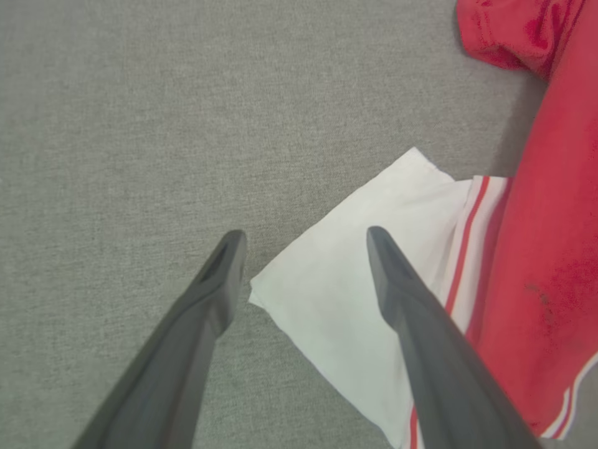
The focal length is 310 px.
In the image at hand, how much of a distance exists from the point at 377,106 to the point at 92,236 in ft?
0.600

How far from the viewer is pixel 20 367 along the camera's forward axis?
15.8 centimetres

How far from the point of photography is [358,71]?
0.651 ft

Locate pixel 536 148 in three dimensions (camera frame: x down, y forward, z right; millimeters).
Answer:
(-41, 151, 127)

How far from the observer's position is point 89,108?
19.1cm

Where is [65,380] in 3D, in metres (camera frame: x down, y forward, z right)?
(0.078, 0.157, -0.117)

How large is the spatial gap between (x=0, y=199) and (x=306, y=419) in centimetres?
20.9

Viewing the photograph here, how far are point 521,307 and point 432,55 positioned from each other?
0.173m

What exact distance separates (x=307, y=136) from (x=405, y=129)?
0.205ft

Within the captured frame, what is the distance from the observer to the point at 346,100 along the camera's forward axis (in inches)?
7.56

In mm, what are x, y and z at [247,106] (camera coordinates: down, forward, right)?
(-74, 190, -32)

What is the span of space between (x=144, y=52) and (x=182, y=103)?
5.1 cm

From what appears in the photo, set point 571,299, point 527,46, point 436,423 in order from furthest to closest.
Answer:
point 527,46, point 571,299, point 436,423

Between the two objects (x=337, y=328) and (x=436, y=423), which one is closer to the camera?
(x=436, y=423)

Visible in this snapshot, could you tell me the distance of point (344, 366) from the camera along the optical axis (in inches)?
6.31

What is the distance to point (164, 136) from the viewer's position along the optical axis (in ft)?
0.608

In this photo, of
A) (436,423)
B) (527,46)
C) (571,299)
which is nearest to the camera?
(436,423)

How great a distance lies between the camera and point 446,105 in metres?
0.192

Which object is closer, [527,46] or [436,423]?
[436,423]

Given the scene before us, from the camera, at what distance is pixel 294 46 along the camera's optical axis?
0.670 feet

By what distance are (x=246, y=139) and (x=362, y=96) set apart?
0.080 m

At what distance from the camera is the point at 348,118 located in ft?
0.618
